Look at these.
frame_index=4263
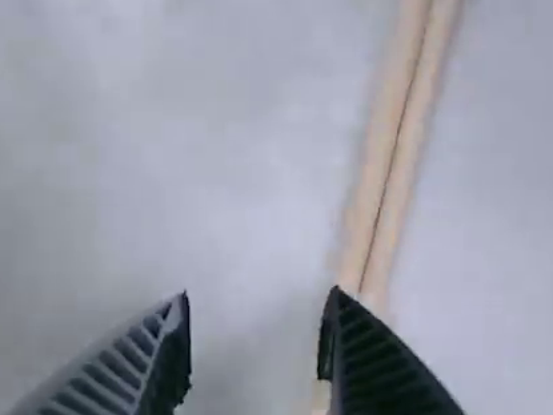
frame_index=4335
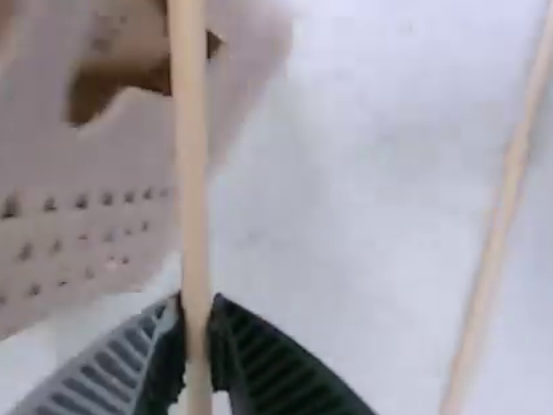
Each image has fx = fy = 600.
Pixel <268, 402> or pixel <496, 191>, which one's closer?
pixel <268, 402>

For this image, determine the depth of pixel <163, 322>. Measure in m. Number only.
0.117

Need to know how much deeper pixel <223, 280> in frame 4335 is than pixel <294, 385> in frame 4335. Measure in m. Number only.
0.166

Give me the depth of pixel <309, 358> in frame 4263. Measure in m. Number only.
0.175

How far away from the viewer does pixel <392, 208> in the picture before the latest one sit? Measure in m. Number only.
0.161

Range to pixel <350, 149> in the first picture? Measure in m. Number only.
0.158

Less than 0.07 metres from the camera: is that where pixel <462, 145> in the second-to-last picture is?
no

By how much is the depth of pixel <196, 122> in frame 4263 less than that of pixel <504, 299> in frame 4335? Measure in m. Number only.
0.106

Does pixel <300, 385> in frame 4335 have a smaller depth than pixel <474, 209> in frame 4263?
yes

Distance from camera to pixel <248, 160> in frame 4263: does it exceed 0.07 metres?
yes

